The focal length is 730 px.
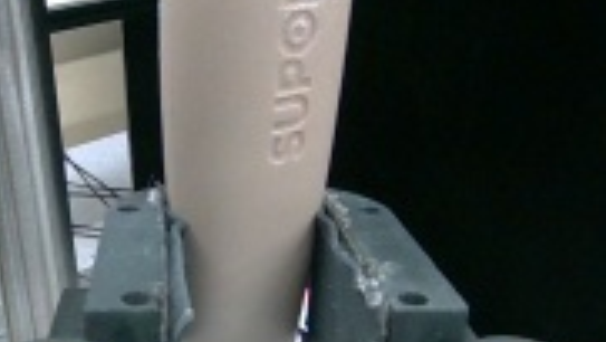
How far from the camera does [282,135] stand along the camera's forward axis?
0.09 metres

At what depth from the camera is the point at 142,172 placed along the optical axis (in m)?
1.58

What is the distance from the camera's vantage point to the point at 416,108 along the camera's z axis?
4.429 ft

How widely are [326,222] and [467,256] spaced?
1.30m

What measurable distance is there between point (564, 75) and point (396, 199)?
0.39m

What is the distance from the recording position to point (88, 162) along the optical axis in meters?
1.90

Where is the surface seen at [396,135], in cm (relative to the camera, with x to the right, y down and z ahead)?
(16.6, -6.4, 139.4)

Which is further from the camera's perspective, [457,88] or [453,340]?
[457,88]

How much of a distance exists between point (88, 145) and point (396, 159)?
2.867 ft

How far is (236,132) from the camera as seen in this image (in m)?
0.09

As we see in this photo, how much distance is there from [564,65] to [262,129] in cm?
115.4

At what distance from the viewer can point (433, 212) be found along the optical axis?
1.38m

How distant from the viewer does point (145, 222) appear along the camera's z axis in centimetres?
9.3

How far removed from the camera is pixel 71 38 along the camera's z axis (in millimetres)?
1669

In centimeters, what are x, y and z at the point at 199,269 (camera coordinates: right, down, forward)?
(-1.4, 1.4, 9.8)

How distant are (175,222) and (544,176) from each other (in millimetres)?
1200

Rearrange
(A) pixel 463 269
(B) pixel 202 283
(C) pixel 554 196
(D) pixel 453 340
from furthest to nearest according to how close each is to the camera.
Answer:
(A) pixel 463 269, (C) pixel 554 196, (B) pixel 202 283, (D) pixel 453 340

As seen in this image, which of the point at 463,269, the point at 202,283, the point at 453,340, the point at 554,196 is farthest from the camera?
the point at 463,269

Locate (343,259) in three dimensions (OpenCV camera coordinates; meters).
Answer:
(0.005, 0.011, 0.090)

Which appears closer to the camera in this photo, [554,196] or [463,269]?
[554,196]

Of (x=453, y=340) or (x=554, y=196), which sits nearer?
(x=453, y=340)

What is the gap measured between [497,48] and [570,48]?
4.42 inches

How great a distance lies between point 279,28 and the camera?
8.7 centimetres
